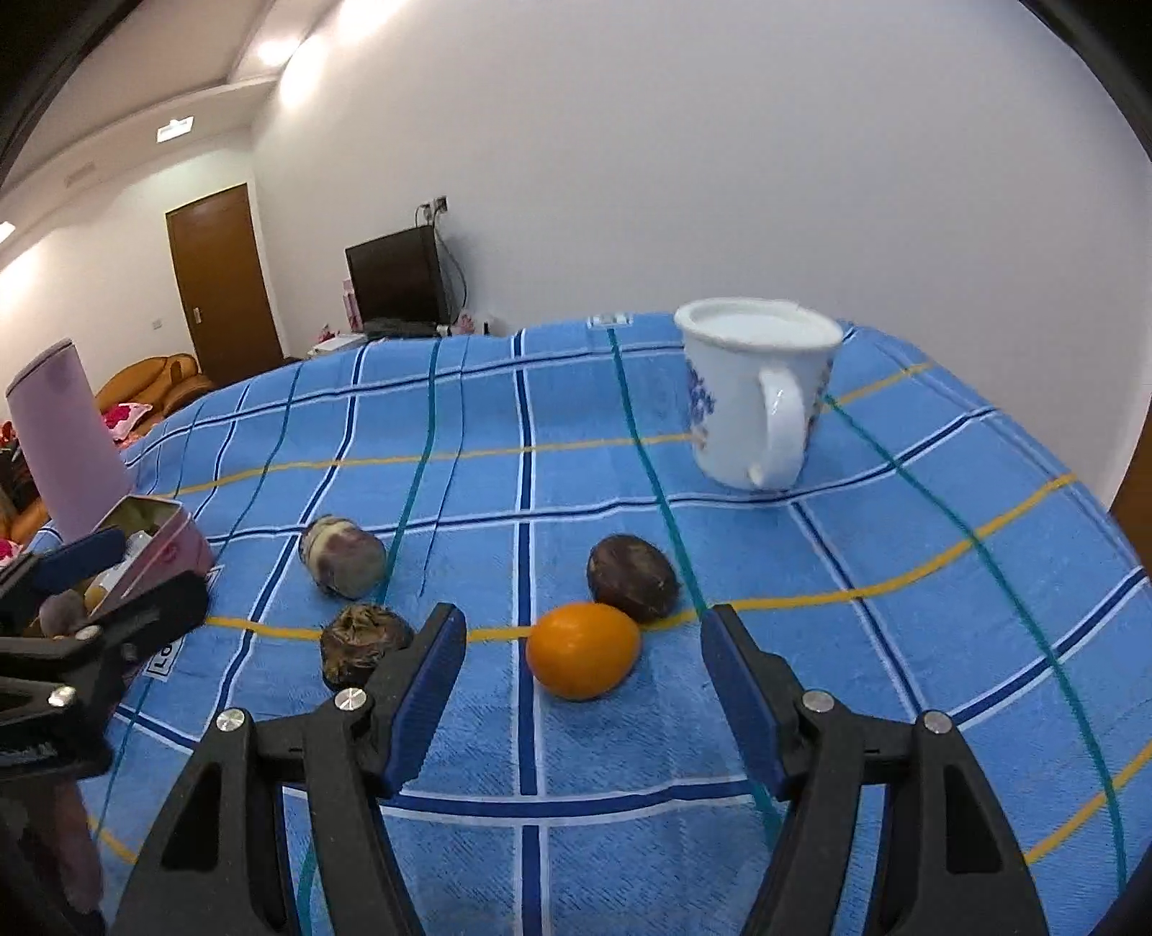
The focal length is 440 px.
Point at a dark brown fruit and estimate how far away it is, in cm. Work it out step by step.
Pixel: (634, 578)
Edges: (589, 555), (679, 600)
Span in the image = √((679 - 589)² + (600 - 555)²) = 101 px
Physical span ≈ 4.3 cm
Distance = focal length · physical span / span in the image = 440 · 4.3 / 101 = 18.7 cm
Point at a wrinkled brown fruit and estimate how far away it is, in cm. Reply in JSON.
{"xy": [363, 642], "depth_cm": 15.1}
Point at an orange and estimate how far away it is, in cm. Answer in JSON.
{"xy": [582, 650], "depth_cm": 14.4}
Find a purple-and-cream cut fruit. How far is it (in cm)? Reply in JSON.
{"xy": [343, 556], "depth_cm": 19.0}
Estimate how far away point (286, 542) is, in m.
0.237
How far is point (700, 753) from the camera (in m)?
0.127
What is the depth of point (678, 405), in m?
0.321
